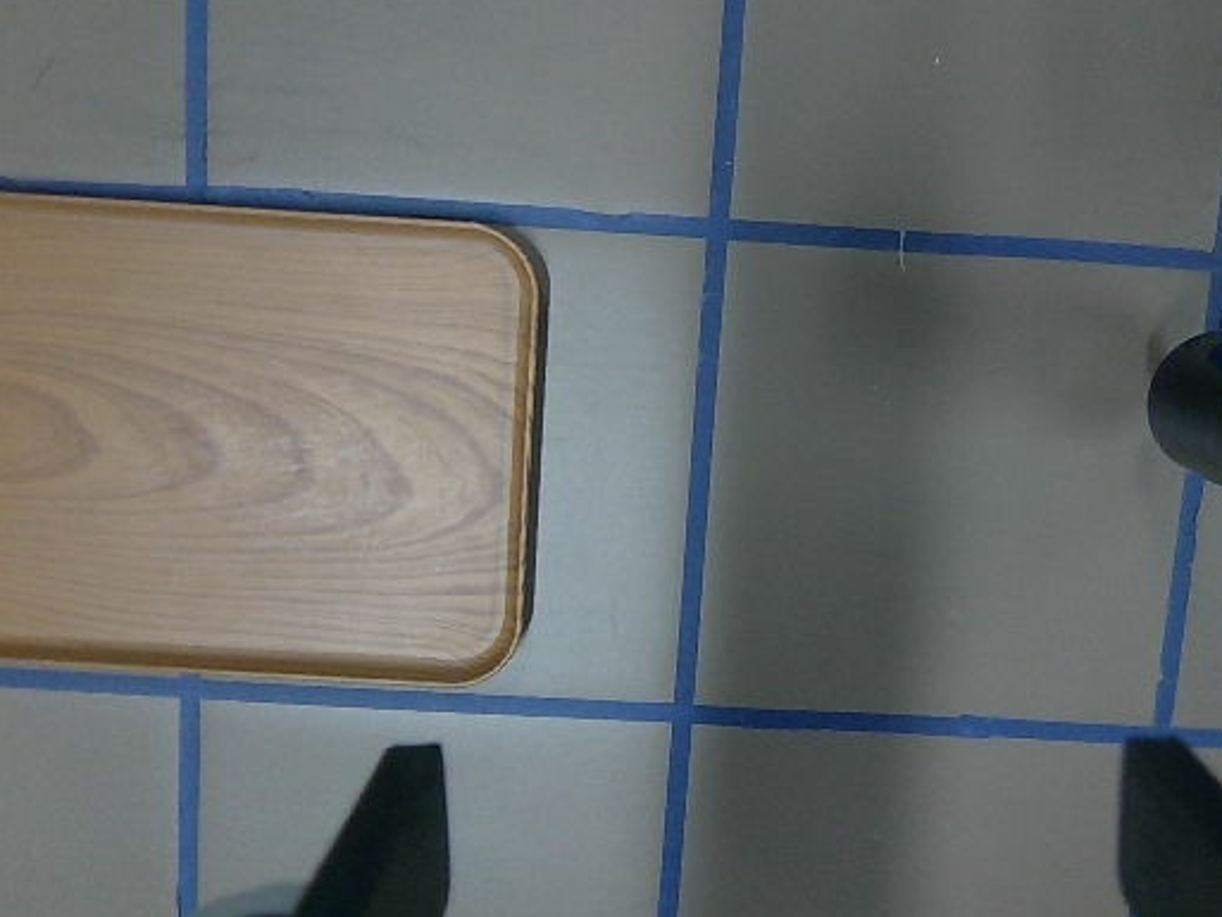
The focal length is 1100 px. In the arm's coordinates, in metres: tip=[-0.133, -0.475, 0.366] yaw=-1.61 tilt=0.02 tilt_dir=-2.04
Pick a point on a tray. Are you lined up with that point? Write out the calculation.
Tray: at (232, 437)
Spot straight below the gripper: (701, 402)
Gap right in the picture ≈ -0.222 m
Gap up in the picture ≈ -0.014 m
Picture right, in the arm's axes = (cos(yaw), sin(yaw)) = (cos(-1.61), sin(-1.61)) = (-0.039, -0.999)
Picture up, in the arm's axes = (-sin(yaw), cos(yaw)) = (0.999, -0.039)
Move = gap right * picture right + gap up * picture up = -0.222 * (-0.039, -0.999) + (-0.014) * (0.999, -0.039) = (-0.005, 0.222) m
New position = tip + move = (-0.133, -0.475) + (-0.005, 0.222) = (-0.138, -0.253) m
Length of the move = sqrt((-0.005)^2 + 0.222^2) = 0.222 m
Lined up (within 0.02 m)? 0.222 >= 0.02, so no
